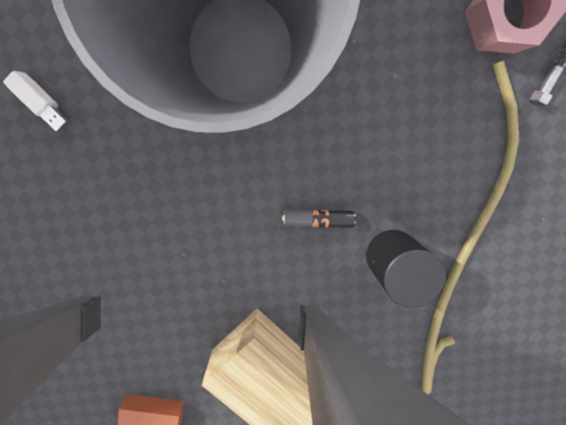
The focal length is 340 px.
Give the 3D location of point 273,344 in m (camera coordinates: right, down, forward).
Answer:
(-0.006, 0.083, 0.216)

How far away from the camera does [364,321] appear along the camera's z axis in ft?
0.789

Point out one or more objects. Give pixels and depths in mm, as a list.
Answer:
- nut [502, 34]: 181 mm
- battery [319, 218]: 212 mm
- plug [36, 99]: 192 mm
- cup [209, 55]: 196 mm
- block [260, 374]: 208 mm
- cylinder [405, 268]: 188 mm

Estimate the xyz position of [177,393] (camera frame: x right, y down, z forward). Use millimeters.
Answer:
(-77, 132, 251)

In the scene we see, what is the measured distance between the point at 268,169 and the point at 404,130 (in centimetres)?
8.7

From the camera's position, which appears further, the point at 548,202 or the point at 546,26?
the point at 548,202

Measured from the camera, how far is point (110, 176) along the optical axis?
8.43 inches

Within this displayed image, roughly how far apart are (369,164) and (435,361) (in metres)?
0.148

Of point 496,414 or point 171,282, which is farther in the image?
point 496,414

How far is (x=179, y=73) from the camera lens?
0.556 ft

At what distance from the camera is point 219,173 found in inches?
8.47

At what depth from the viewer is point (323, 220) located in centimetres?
21.2

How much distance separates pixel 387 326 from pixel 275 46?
0.643 ft

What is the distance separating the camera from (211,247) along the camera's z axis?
0.226 metres

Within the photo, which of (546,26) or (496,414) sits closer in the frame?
(546,26)

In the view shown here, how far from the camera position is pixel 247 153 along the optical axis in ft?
0.697

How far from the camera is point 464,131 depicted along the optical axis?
0.212 m

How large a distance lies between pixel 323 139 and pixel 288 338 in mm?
137
